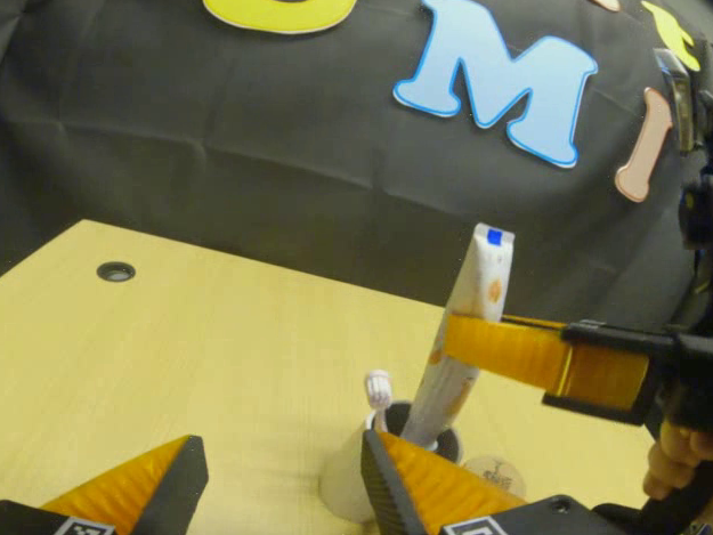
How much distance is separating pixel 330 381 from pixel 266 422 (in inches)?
4.84

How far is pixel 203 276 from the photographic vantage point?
1.941 feet

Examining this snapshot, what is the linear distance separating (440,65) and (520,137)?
0.22 m

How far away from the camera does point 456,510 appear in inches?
3.25

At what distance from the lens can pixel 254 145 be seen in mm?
639

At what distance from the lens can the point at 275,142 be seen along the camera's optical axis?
0.64 m

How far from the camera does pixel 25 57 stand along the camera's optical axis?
463mm

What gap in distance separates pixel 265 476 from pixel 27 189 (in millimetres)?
903

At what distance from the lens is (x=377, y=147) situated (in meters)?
0.66

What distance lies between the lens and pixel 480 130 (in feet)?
2.14

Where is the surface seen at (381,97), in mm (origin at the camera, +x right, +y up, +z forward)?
(62, 361, 623)

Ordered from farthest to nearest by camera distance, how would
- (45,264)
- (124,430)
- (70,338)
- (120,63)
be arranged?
(120,63)
(45,264)
(70,338)
(124,430)

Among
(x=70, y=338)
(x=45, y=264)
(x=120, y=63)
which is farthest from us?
(x=120, y=63)

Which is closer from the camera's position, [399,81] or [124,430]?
[124,430]

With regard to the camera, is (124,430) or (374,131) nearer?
(124,430)

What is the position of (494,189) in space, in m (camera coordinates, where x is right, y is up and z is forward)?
(0.286, 0.178, 0.695)

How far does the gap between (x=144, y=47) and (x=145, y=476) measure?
0.82 m

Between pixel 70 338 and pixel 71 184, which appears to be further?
pixel 71 184

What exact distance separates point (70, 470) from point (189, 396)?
0.542 feet

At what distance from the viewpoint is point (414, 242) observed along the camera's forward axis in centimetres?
72.6

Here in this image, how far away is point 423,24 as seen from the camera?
1.849 ft

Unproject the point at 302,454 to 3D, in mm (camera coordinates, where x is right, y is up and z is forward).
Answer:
(-46, -216, 325)

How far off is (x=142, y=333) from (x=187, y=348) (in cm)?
6.6
